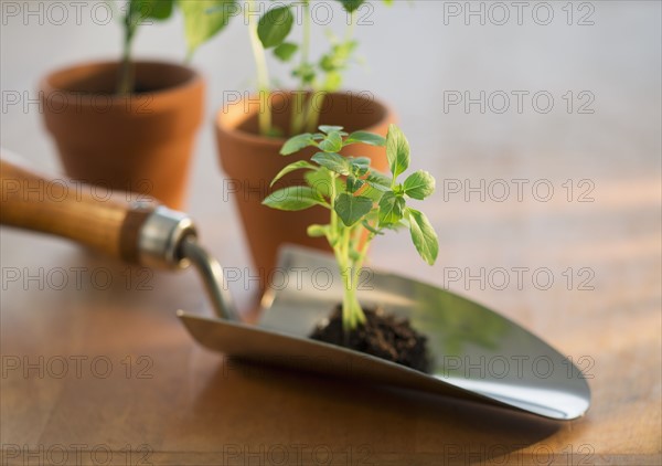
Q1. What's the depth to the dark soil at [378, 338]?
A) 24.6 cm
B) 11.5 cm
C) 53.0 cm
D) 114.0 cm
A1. C

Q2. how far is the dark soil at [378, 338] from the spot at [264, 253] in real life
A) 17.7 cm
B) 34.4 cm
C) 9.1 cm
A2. C

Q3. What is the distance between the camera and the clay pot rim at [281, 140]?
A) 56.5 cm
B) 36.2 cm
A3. A

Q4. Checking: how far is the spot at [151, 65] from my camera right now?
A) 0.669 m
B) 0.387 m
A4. A

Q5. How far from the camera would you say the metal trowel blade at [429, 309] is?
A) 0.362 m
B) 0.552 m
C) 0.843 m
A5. B

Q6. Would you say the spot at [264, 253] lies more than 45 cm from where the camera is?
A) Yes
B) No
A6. A

